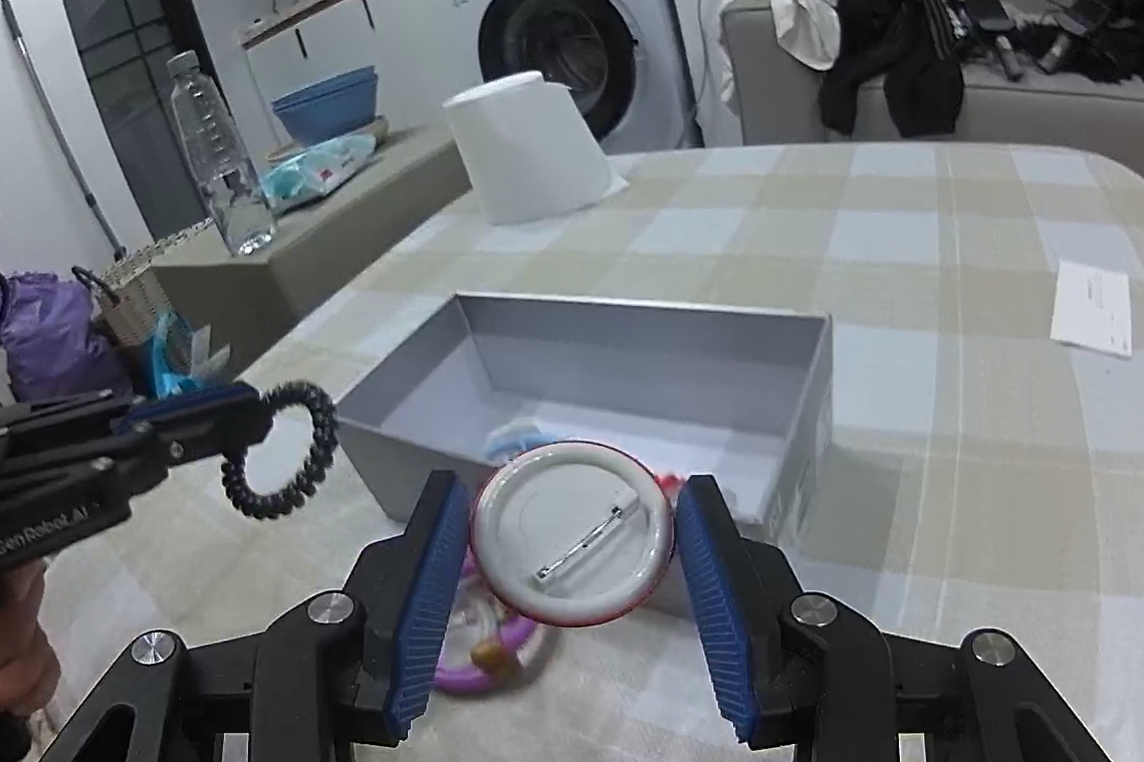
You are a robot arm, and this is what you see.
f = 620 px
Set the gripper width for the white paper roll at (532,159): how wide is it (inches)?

4.5

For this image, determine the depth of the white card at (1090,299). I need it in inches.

10.2

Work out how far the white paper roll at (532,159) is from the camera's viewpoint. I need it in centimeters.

52.2

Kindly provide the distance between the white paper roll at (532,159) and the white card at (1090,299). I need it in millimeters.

439

